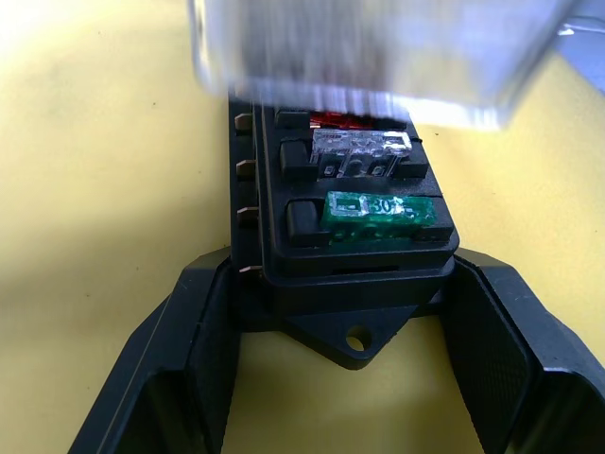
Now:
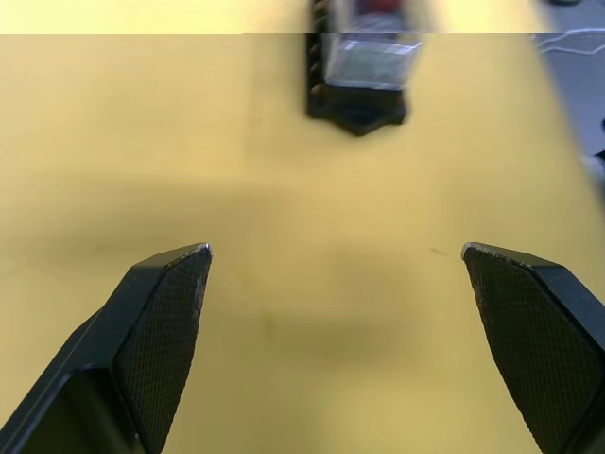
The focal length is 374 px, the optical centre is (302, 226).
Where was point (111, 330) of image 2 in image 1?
on the gripper
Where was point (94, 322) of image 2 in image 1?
on the gripper
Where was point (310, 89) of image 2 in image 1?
[244, 227]
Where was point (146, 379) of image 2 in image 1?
on the gripper
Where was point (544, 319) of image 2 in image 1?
on the gripper
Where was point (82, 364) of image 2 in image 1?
on the gripper
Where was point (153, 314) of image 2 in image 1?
on the gripper
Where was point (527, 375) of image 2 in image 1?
on the gripper
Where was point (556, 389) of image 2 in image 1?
on the gripper
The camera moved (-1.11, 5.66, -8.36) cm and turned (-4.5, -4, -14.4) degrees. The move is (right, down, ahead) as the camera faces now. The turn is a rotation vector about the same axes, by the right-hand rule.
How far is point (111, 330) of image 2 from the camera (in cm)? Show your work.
Same point in image 1: it moves with the camera, so can't triangulate
Depth ~ 6.1 cm
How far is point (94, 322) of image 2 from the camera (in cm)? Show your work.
Same point in image 1: it moves with the camera, so can't triangulate
Depth ~ 6.3 cm
